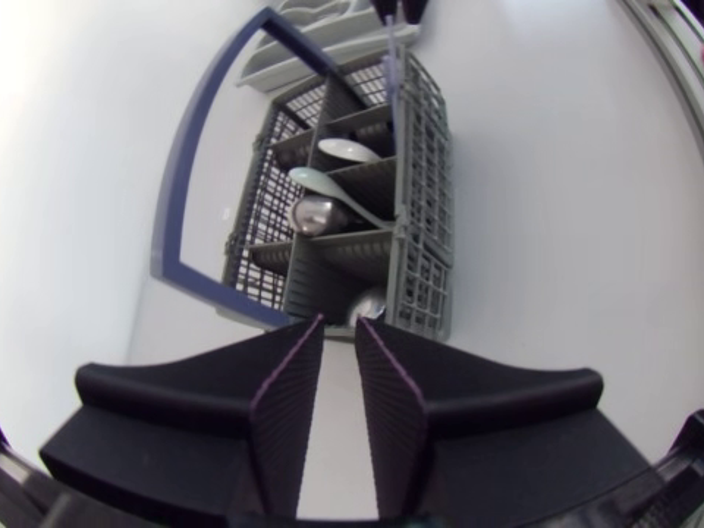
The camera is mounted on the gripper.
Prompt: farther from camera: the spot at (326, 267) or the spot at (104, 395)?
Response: The spot at (326, 267)

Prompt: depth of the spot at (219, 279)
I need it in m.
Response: 0.454 m

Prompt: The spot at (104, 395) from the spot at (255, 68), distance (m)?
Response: 0.666 m

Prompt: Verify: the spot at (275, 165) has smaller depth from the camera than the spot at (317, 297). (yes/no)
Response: No

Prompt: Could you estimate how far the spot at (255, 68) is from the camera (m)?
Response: 0.548 m

